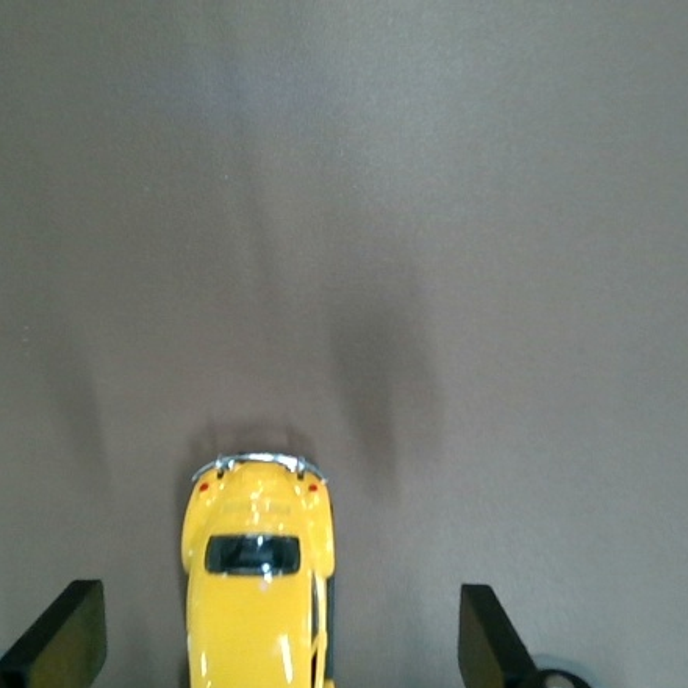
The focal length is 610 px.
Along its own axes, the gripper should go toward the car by 0.7 cm to the left and 2.2 cm up.
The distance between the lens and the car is 16.0 cm.
